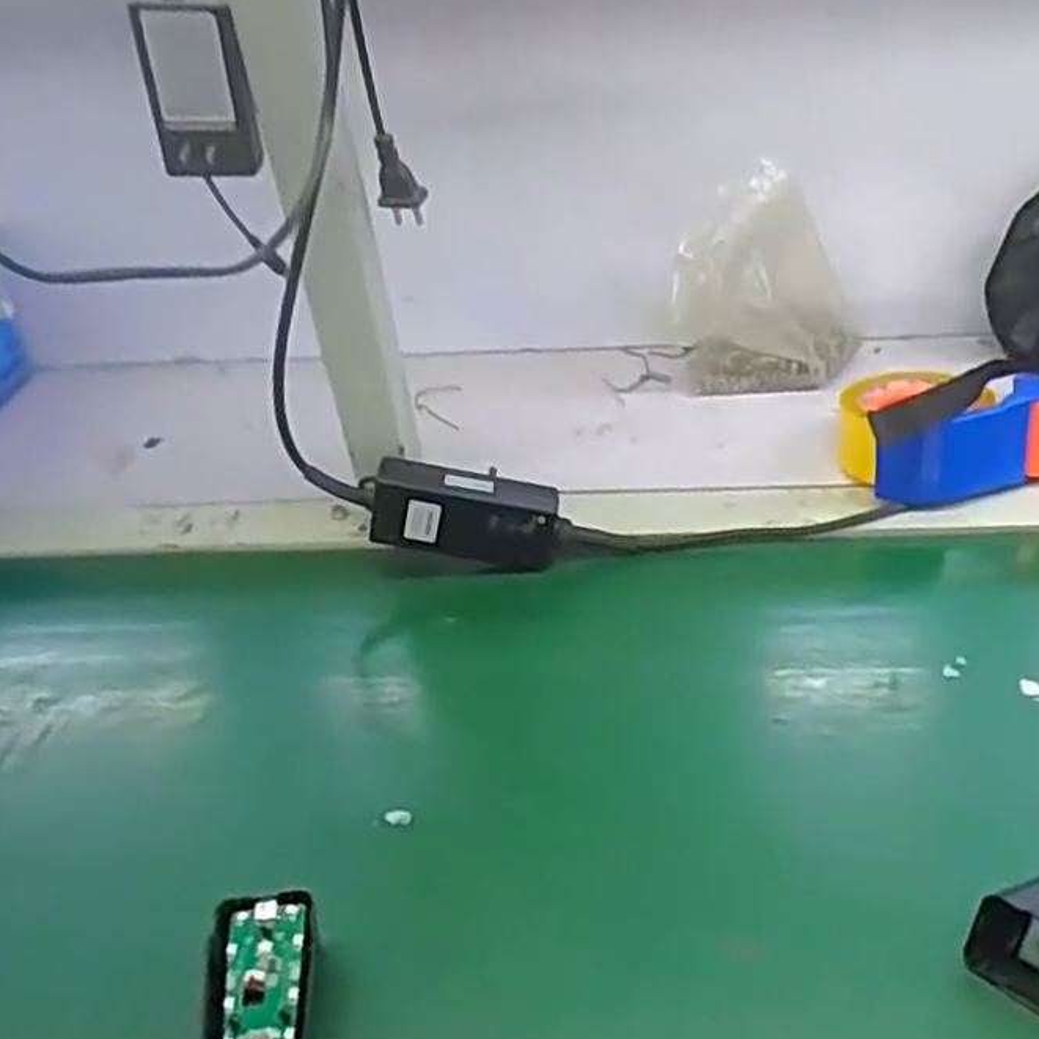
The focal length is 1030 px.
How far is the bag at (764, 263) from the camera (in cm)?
81.4
